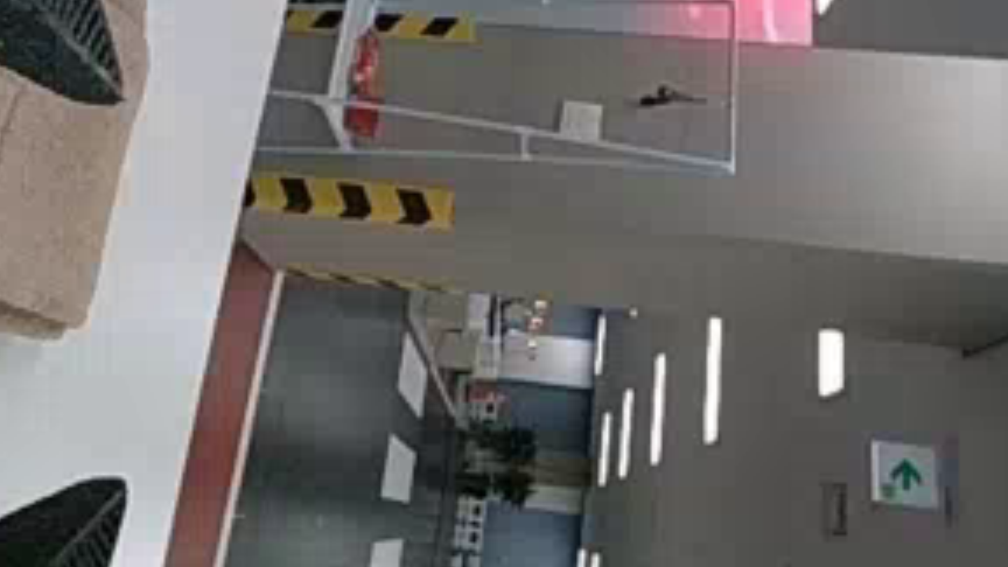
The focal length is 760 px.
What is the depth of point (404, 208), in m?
2.369
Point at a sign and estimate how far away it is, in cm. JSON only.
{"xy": [904, 463], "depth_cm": 284.4}
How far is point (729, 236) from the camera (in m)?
2.207
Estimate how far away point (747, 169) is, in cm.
226.0
